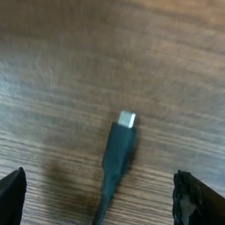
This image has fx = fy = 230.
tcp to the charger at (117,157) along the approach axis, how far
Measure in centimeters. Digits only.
1.6
